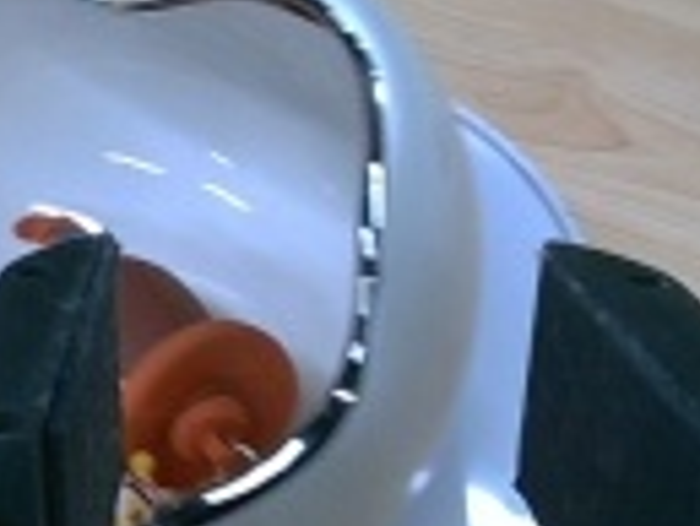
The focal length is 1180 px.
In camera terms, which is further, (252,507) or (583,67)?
(583,67)

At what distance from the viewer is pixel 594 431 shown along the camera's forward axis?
95 millimetres

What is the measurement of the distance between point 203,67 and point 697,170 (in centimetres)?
12.6

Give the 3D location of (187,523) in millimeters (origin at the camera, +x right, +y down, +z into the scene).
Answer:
(-20, 32, 142)

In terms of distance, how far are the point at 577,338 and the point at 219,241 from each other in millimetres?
134

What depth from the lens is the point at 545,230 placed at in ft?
0.85

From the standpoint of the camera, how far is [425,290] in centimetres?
15.9

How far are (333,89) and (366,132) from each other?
24 millimetres

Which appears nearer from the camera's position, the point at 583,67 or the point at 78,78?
the point at 78,78

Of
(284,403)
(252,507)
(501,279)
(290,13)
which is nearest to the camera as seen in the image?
(252,507)

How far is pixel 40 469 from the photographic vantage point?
0.245 feet

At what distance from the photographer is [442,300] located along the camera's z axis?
16.3 centimetres

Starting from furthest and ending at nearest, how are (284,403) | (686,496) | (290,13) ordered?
(284,403) > (290,13) > (686,496)

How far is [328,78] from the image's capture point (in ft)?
0.58

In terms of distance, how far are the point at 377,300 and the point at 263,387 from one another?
0.06 m

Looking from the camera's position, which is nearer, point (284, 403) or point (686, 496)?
point (686, 496)

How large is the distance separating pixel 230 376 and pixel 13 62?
7.2 centimetres

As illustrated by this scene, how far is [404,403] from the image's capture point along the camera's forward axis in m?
0.16

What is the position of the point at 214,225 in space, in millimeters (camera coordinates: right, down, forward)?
(-26, -7, 224)

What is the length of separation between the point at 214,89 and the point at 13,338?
13.4 cm

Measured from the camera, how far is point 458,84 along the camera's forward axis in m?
0.30

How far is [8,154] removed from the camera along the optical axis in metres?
0.22

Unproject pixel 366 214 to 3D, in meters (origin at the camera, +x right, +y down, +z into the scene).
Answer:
(0.002, -0.006, 0.151)
